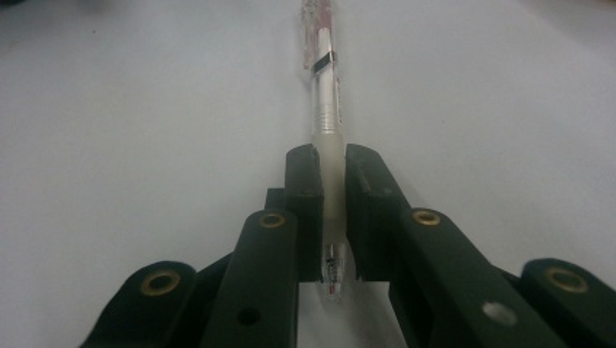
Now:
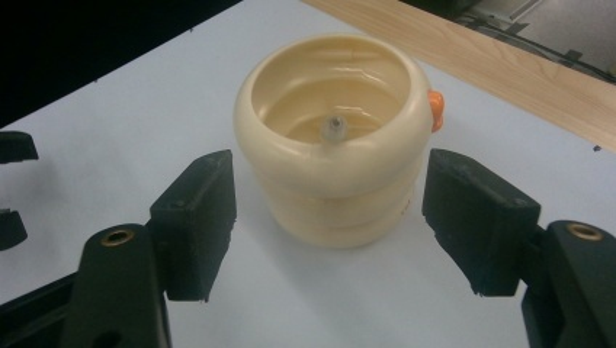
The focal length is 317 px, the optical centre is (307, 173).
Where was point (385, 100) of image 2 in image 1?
out of view
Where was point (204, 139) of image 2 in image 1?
out of view
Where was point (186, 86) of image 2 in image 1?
out of view
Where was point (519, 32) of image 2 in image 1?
out of view
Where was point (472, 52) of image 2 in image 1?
out of view
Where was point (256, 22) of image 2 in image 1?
out of view
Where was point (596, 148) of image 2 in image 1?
out of view
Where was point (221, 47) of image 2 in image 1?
out of view
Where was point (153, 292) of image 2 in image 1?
on the gripper
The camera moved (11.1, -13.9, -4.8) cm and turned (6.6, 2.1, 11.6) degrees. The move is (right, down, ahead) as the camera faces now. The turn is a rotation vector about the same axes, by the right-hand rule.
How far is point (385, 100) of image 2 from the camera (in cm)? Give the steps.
Same point in image 1: out of view, so can't triangulate
Estimated depth ≈ 19.2 cm
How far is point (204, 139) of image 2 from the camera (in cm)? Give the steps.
Same point in image 1: out of view, so can't triangulate
Estimated depth ≈ 28.3 cm
